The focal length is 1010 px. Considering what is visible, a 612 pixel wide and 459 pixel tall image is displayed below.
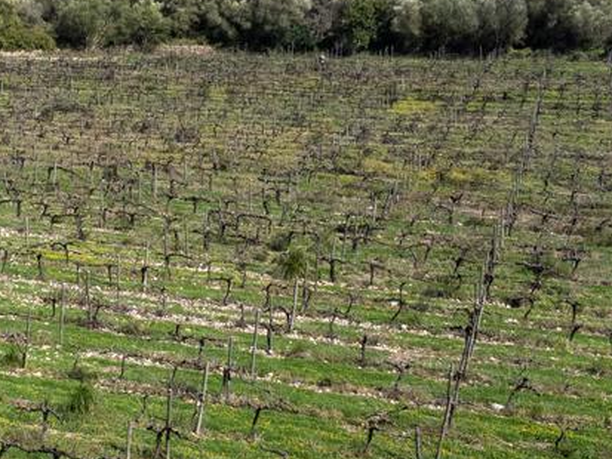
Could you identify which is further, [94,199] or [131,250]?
[94,199]

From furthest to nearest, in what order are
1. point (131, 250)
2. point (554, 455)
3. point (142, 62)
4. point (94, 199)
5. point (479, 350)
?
point (142, 62), point (94, 199), point (131, 250), point (479, 350), point (554, 455)

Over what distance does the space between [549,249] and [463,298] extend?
6.99 meters

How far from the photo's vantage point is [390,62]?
262 feet

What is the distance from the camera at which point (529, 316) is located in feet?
91.2

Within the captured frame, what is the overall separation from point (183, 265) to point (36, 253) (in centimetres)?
440

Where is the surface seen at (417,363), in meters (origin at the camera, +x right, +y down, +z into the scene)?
(2.30, 2.91, 23.09)

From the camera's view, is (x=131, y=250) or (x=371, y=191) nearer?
(x=131, y=250)

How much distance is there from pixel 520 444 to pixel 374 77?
177 feet

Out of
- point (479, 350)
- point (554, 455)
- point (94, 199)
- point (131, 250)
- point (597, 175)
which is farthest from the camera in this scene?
point (597, 175)

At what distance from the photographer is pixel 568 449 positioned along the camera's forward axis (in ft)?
62.7

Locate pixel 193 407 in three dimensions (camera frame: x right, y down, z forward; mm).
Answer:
(-2111, 3321, 18858)

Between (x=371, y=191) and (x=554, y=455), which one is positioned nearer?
(x=554, y=455)

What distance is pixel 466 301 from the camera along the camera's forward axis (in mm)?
28721

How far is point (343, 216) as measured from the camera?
37.8m

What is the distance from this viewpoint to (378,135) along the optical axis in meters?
54.4

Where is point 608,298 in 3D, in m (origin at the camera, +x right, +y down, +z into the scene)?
(8.08, 1.86, 30.29)

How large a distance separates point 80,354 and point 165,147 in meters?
28.7

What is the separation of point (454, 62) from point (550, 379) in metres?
58.4

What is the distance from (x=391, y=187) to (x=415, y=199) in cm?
167

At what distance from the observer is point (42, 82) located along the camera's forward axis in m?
66.4

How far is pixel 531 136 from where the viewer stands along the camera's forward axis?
5480cm

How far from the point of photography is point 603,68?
7455 cm
